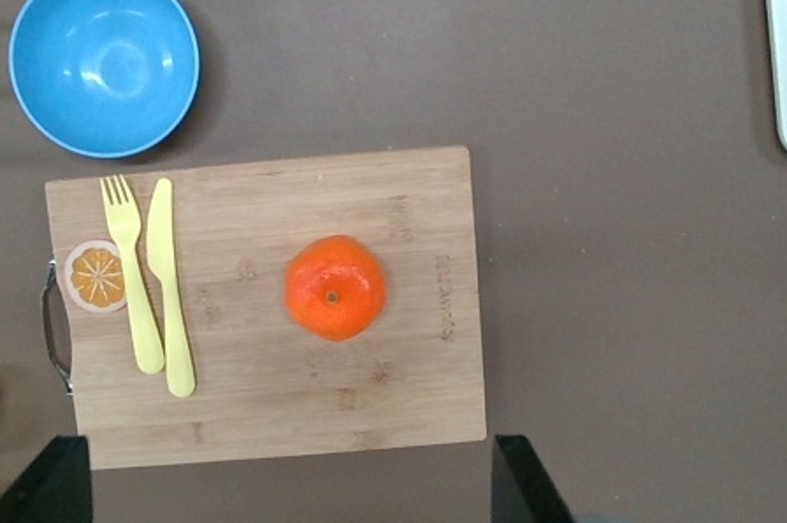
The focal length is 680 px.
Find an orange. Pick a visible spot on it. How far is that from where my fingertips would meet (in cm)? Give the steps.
Where the fingertips would meet: pixel (293, 450), depth ≈ 16.4 cm
Orange: pixel (336, 278), depth ≈ 47.6 cm
Ahead = object depth - fingertip depth = 47.6 - 16.4 = 31.2 cm
Right of the fingertips ≈ 1.1 cm
Down from the fingertips ≈ -0.3 cm
Total distance = √(ahead² + right² + down²) = √(31.2² + 1.1² + (-0.3)²) = 31.2 cm
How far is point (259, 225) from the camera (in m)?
0.53
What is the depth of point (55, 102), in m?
0.50
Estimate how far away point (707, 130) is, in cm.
53.0
